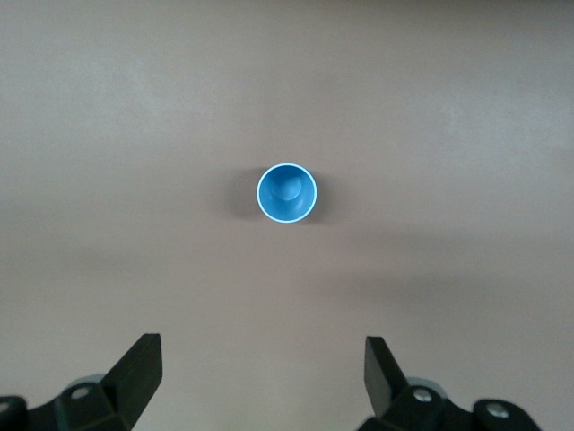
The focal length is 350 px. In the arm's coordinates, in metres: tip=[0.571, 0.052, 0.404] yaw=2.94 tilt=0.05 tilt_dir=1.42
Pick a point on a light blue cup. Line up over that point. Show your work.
Light blue cup: at (285, 188)
Where the gripper would land: (279, 213)
Error right in the image ≈ 0.010 m
Error up in the image ≈ 0.041 m
Image right, in the arm's axes = (cos(yaw), sin(yaw)) = (cos(2.94), sin(2.94)) = (-0.980, 0.200)
Image up, in the arm's axes = (-sin(yaw), cos(yaw)) = (-0.200, -0.980)
Move = error right · image right + error up · image up = 0.010 · (-0.980, 0.200) + 0.041 · (-0.200, -0.980) = (-0.018, -0.038) m
Target = tip + move = (0.571, 0.052) + (-0.018, -0.038) = (0.553, 0.014) m
Distance to move = √((-0.018)² + (-0.038)²) = 0.042 m
Lined up already (within 0.02 m)? 0.042 ≥ 0.02, so no
